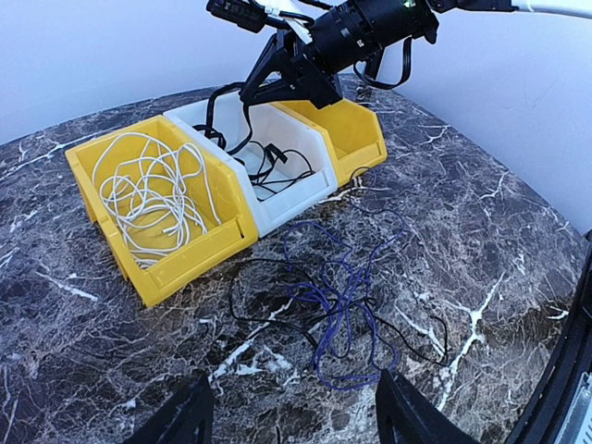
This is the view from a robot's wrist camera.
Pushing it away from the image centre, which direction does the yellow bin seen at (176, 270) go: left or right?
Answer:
Left.
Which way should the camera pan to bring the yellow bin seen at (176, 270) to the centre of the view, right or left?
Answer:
Left.
